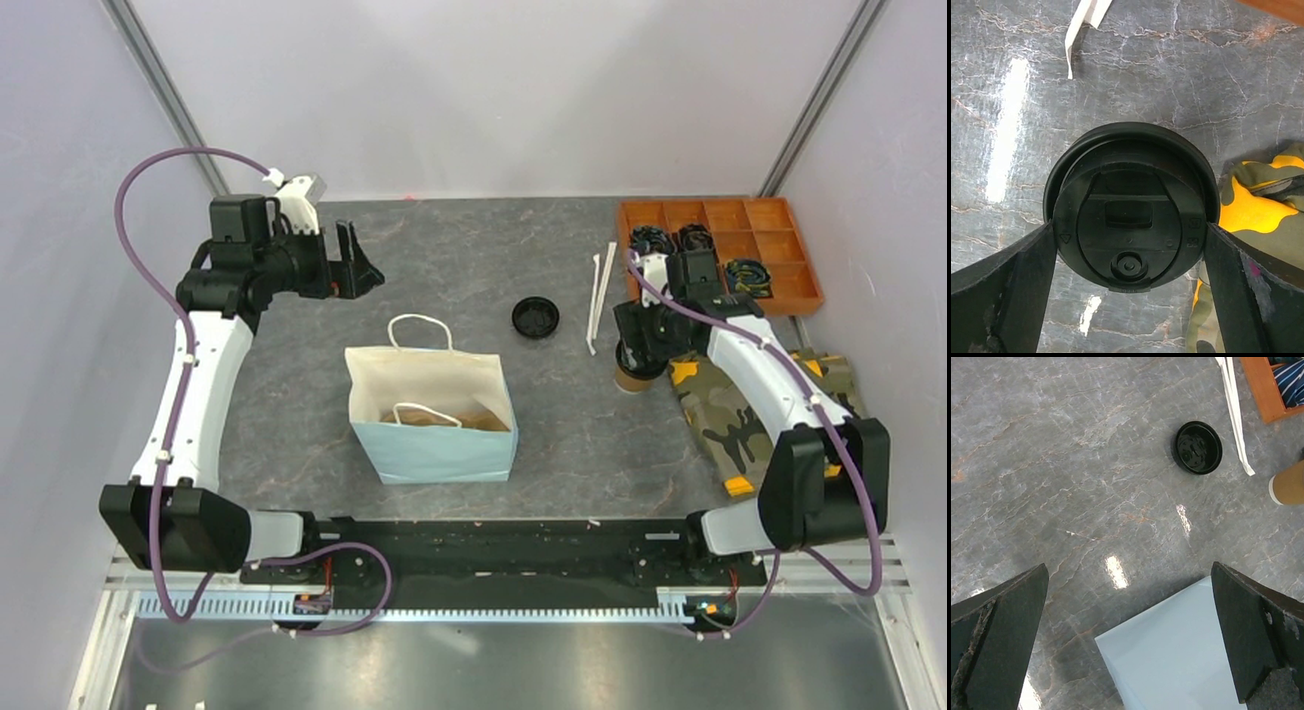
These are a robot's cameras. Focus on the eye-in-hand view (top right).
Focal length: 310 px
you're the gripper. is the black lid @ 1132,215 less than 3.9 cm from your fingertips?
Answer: yes
